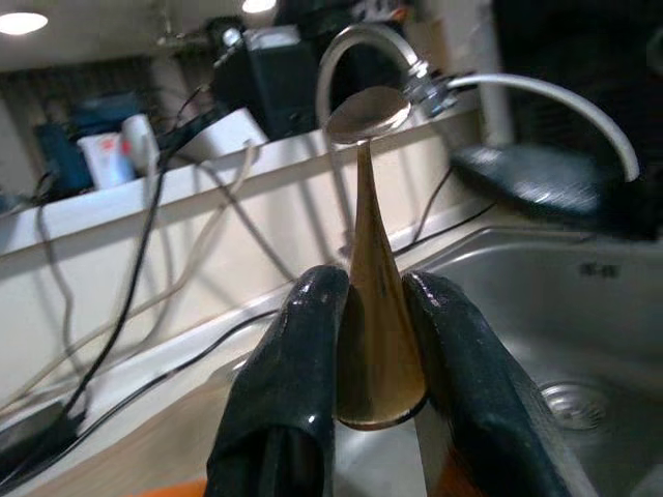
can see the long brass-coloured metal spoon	true
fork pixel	not in frame
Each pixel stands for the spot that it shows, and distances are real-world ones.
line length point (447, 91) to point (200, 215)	32 cm
